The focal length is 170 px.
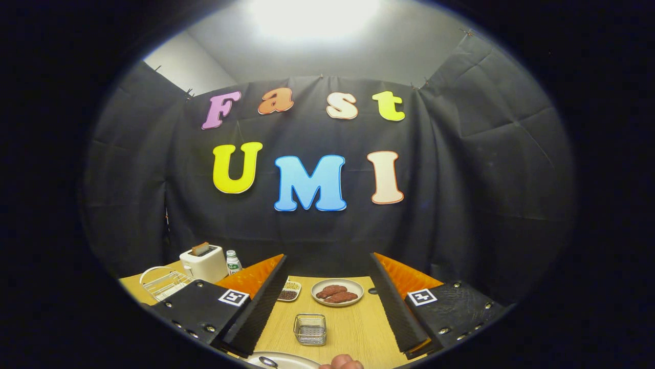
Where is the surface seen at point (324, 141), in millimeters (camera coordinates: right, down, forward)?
(-38, -276, 785)

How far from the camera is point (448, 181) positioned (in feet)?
2.25

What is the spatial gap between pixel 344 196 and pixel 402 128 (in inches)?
21.09

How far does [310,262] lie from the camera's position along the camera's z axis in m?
0.74

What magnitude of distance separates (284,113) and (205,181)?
60.9cm

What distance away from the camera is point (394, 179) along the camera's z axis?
2.564 ft

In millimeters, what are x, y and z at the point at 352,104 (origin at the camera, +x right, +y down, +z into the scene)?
(113, -551, 810)

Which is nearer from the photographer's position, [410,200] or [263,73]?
[410,200]

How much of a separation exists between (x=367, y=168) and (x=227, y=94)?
1.06m

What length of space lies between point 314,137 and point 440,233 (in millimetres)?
840

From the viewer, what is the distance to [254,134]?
0.77 metres

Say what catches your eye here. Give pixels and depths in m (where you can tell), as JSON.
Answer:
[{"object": "small bottle", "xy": [233, 261], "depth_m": 0.481}, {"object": "white wire dish rack", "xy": [162, 283]}, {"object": "wooden counter", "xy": [352, 328]}, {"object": "pale plate", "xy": [284, 361]}, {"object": "white toaster", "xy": [204, 263], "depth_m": 0.415}, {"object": "small wire basket", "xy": [310, 328]}]

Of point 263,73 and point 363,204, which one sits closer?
point 363,204

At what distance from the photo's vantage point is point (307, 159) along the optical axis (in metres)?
0.78

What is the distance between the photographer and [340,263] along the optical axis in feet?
2.46

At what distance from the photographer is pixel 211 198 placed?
28.80 inches

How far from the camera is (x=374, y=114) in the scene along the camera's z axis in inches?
31.92

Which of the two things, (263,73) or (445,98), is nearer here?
(445,98)
